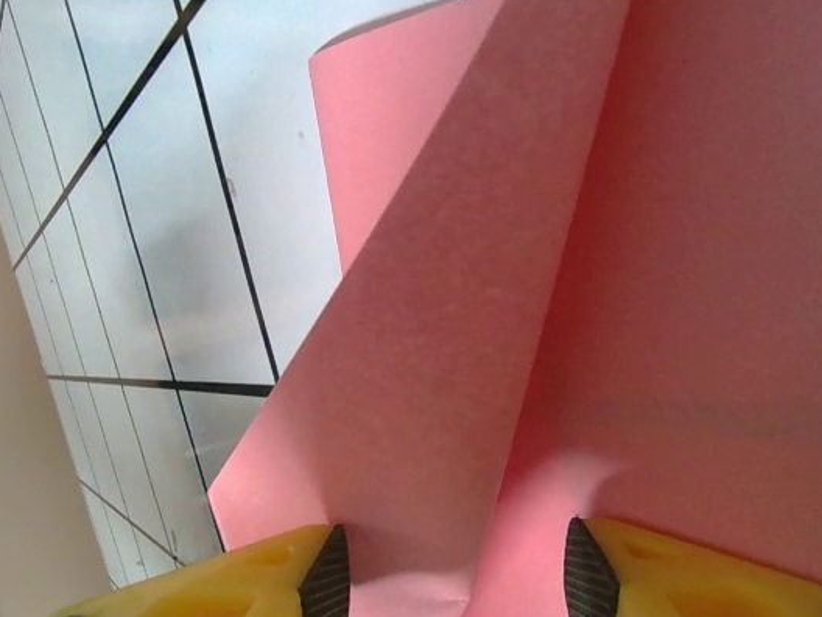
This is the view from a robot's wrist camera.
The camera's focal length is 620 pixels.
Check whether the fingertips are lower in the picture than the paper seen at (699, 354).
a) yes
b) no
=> a
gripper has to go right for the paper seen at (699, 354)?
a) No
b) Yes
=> b
